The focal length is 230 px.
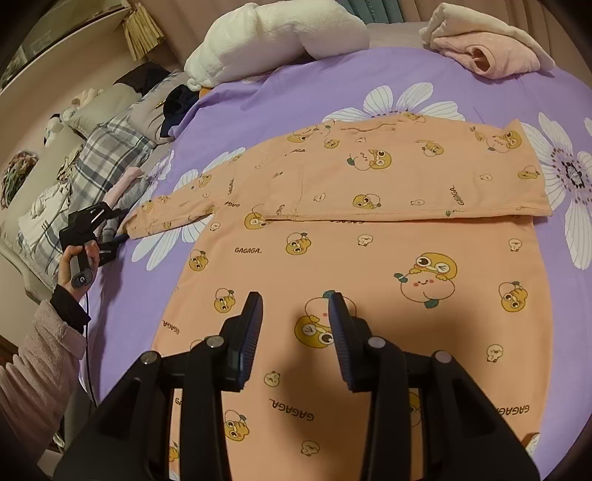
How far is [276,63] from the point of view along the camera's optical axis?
40.9cm

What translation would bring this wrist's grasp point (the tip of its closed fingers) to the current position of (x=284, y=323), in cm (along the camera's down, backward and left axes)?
(2.6, -3.7, 1.0)

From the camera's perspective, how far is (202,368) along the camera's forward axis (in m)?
0.063

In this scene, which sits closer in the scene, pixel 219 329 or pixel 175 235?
pixel 219 329

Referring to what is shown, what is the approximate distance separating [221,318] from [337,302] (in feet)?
0.408

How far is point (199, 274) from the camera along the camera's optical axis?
22.9 cm

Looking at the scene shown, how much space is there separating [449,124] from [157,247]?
46.2 cm

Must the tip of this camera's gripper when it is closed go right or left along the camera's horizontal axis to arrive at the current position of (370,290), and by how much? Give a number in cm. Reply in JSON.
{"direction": "right", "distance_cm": 5.2}

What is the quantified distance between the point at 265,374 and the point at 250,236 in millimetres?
139

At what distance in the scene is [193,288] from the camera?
220 millimetres

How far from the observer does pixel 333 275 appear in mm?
174

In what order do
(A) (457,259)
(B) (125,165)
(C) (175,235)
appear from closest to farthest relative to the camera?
(A) (457,259) → (C) (175,235) → (B) (125,165)

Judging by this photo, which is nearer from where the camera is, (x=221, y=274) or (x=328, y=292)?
(x=328, y=292)

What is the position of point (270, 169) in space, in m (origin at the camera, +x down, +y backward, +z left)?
(-0.099, -0.297, 0.035)

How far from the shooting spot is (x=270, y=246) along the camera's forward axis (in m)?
0.215

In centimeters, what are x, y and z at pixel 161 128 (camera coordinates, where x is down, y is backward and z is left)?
(-41.0, -64.3, 48.8)

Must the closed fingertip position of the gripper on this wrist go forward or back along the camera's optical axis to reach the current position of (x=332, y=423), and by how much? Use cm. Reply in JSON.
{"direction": "back", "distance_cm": 1.9}

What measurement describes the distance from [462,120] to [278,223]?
0.293 meters

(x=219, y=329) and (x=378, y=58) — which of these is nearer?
(x=219, y=329)

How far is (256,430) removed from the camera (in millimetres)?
120

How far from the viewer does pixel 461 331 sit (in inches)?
4.35

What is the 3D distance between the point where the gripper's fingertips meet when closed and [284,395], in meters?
0.072

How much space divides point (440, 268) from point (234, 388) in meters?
0.151

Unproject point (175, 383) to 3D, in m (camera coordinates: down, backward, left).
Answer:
(0.053, -0.064, 0.045)

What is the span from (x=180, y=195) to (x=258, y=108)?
261 millimetres

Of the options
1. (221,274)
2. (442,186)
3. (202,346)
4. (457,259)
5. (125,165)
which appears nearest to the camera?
(202,346)

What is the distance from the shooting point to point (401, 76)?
299 millimetres
